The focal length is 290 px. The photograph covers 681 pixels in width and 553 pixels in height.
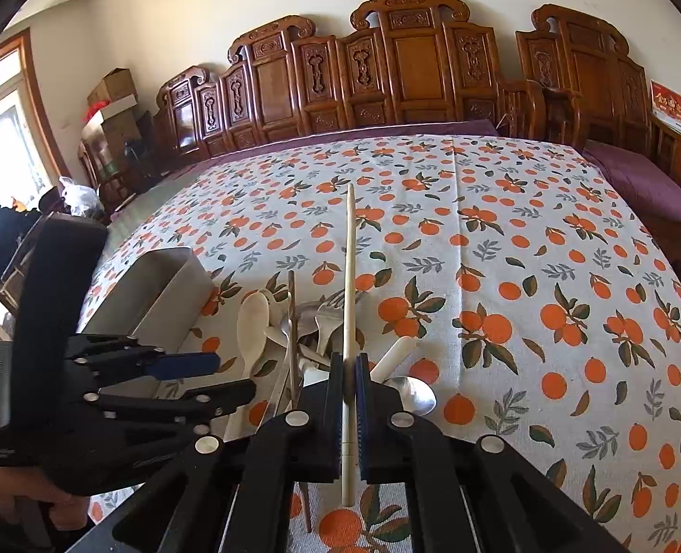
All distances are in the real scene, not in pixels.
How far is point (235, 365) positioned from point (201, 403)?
0.100 meters

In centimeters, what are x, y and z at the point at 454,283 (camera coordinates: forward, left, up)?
(23.9, -10.0, -0.6)

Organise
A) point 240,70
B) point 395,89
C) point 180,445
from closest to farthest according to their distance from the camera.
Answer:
1. point 180,445
2. point 395,89
3. point 240,70

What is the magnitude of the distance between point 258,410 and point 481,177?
41.6 cm

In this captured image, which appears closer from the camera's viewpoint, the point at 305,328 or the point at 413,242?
the point at 305,328

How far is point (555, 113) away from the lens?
1.902 ft

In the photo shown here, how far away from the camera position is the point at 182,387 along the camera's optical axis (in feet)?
0.710

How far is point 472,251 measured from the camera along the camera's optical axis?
10.42 inches

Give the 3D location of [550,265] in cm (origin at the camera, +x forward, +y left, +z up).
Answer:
(22.8, -20.4, 1.4)

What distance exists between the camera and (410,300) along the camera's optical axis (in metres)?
0.237

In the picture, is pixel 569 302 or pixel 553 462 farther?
pixel 569 302

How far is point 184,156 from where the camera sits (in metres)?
1.610

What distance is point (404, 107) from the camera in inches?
42.34

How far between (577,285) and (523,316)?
0.077 meters

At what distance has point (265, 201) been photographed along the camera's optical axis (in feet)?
1.530

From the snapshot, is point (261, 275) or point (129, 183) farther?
point (129, 183)

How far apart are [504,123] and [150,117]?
220.6 cm

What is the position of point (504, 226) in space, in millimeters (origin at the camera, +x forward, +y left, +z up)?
(284, -183, 58)

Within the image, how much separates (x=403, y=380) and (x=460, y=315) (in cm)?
7.4

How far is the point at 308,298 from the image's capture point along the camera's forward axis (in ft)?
0.875

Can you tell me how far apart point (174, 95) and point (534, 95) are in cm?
194.9

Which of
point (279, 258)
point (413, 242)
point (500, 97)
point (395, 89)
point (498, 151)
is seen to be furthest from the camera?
point (395, 89)

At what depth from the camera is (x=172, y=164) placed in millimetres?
1675
